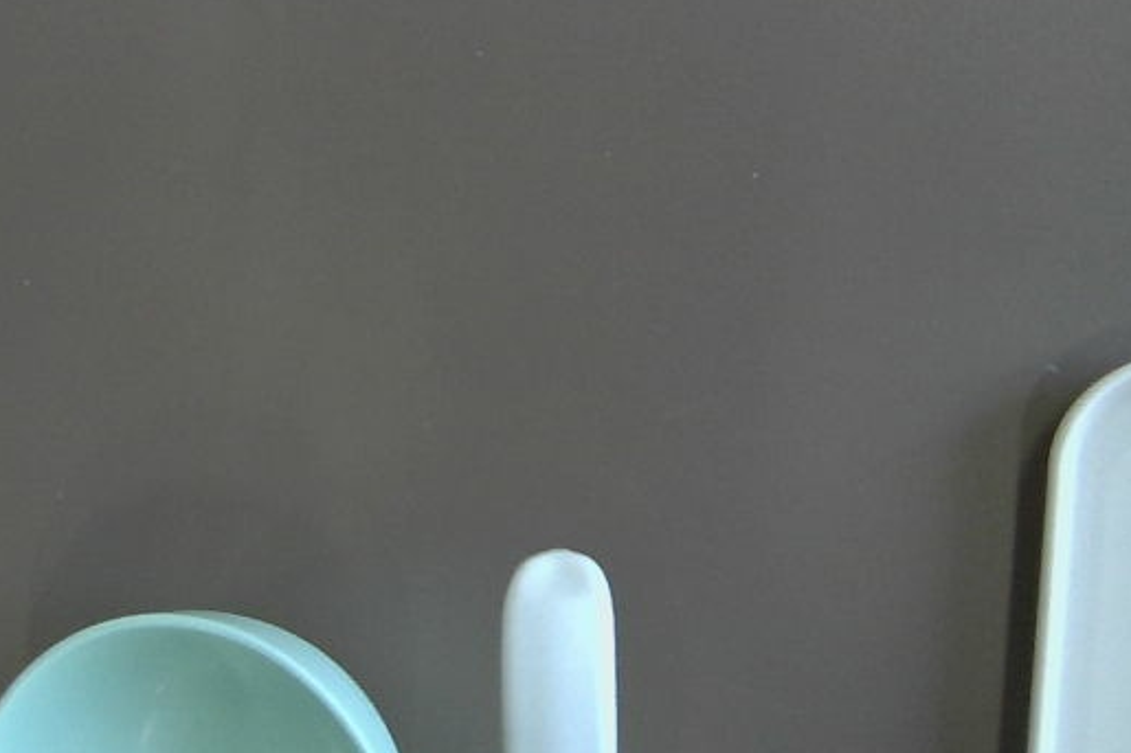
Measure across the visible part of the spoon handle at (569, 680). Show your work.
Physical size ≈ 1.8 cm
Opposite edges: (501, 681), (615, 680)
Size in pixels = √((615 − 501)² + (681 − 680)²) = 114 px
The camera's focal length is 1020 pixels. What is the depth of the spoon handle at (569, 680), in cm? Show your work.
Depth = focal length × physical size ÷ size in pixels = 1020 × 1.8 ÷ 114 = 16.1 cm
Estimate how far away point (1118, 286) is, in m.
0.278
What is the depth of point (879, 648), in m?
0.287
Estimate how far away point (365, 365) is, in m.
0.327
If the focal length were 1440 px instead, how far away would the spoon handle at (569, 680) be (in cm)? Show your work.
Depth = focal length × physical size ÷ size in pixels = 1440 × 1.8 ÷ 114 = 22.7 cm
